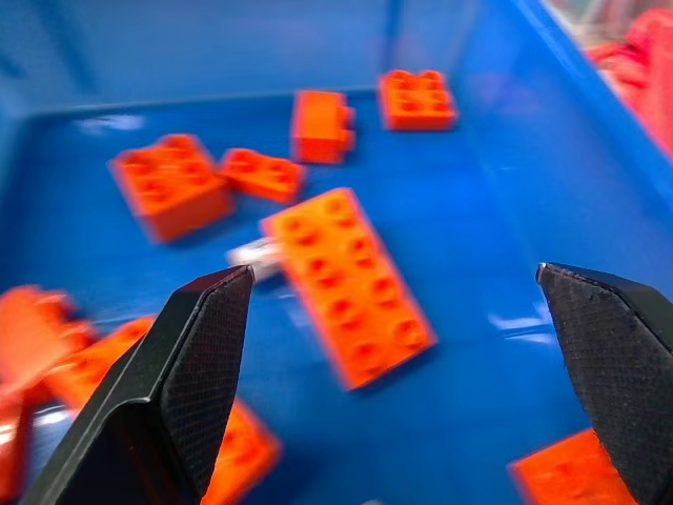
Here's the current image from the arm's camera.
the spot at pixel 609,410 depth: 0.077 metres
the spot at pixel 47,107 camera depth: 0.188 metres
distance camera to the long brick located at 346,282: 0.142 metres
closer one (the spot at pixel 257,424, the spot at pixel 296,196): the spot at pixel 257,424
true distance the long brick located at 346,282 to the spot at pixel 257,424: 0.053 metres
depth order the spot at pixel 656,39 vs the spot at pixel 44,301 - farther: the spot at pixel 656,39
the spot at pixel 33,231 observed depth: 0.158 metres
